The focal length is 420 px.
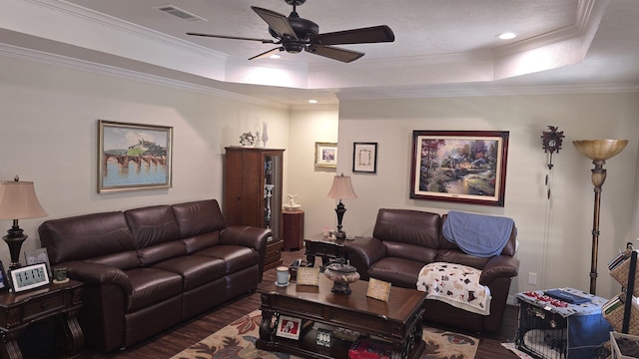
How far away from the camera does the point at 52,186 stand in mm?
3773

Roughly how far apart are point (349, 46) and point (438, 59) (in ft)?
3.50

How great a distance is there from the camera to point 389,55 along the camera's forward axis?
464 centimetres

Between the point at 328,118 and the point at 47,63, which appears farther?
the point at 328,118

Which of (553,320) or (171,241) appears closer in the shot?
(553,320)

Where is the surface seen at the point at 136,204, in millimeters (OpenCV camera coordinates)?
(-2017, 280, 4602)

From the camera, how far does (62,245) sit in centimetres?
350

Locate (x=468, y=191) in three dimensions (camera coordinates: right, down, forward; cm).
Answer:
(176, 15, 493)

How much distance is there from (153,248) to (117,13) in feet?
7.34

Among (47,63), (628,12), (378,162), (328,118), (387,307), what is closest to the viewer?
(628,12)

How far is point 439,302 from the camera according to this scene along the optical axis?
398 centimetres

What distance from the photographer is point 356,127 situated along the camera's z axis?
5.65m

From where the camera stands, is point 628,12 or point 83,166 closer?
point 628,12

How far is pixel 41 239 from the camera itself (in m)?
3.51

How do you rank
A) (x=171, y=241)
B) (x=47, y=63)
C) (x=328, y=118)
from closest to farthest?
(x=47, y=63), (x=171, y=241), (x=328, y=118)

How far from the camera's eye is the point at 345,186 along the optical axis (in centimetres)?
489

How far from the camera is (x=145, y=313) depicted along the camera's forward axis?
3490 millimetres

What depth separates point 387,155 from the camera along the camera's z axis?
544cm

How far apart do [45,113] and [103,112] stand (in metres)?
0.55

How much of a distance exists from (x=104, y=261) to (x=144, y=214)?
723 mm

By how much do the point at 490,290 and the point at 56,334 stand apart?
364 centimetres

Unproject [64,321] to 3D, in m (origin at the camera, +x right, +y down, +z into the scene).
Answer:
(-1.90, 1.06, 3.11)

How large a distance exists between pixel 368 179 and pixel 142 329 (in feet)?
10.7
